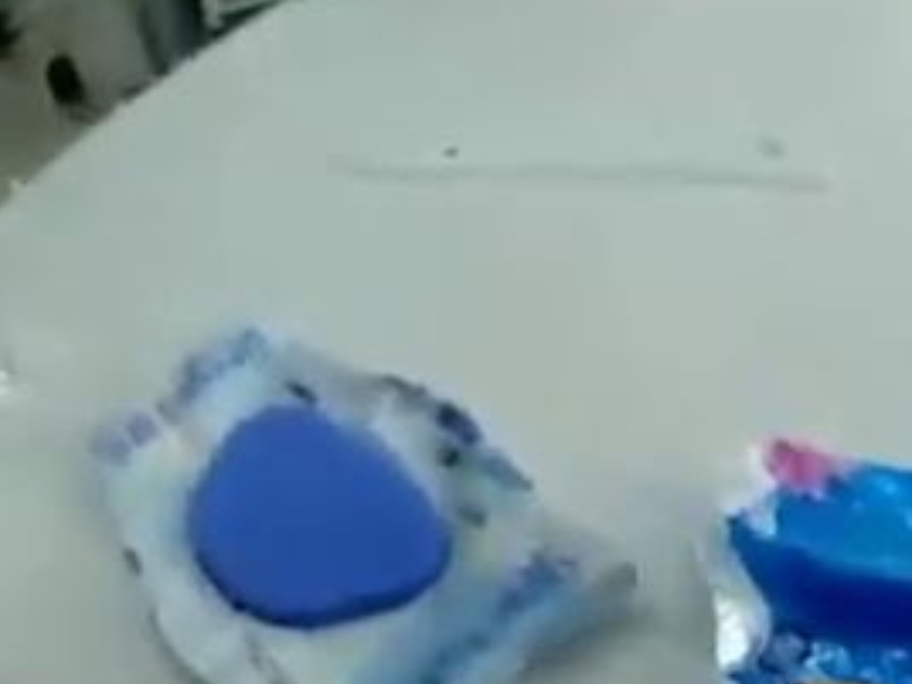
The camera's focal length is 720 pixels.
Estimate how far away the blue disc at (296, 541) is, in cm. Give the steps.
True span ≈ 7.7 cm
Endpoints: (232, 606), (386, 452)
Apparent span = sqrt((386 - 232)^2 + (606 - 452)^2) = 218 px
Depth = focal length * true span / apparent span = 720 * 7.7 / 218 = 25.4 cm
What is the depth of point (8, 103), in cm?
425.2
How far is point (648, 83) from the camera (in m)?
0.45
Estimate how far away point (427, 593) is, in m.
0.22
